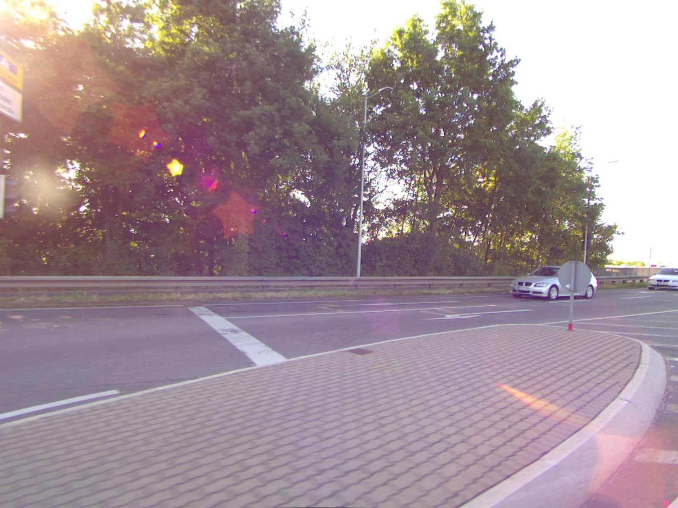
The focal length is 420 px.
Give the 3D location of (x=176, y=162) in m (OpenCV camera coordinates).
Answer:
(-6.33, -3.41, 15.99)

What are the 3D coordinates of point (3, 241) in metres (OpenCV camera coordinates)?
(-11.93, -0.44, 14.34)

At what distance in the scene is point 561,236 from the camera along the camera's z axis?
32.6 meters

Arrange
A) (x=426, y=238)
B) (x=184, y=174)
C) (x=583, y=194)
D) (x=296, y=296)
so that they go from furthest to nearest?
(x=583, y=194) > (x=426, y=238) > (x=184, y=174) > (x=296, y=296)

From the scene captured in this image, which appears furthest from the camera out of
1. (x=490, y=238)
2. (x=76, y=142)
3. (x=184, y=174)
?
(x=490, y=238)

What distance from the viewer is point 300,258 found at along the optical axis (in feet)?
63.7

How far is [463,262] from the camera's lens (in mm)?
25107

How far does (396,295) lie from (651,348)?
31.2 feet

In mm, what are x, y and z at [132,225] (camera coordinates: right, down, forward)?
(-8710, -1179, 17220)

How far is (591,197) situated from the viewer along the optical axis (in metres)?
29.4

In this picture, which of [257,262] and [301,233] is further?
[301,233]

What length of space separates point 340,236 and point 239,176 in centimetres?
560

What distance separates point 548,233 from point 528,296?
45.2ft

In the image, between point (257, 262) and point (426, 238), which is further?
point (426, 238)

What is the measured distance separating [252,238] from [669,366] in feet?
49.2

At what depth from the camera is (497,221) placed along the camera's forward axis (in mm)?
23256

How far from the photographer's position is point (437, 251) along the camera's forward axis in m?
24.3

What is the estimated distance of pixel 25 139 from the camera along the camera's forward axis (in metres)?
13.8

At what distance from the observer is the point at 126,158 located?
14.7 meters

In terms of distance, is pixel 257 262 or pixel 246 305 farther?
pixel 257 262

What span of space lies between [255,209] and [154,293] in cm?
597

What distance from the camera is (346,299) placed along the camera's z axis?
45.4ft

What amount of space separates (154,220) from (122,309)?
26.7 ft
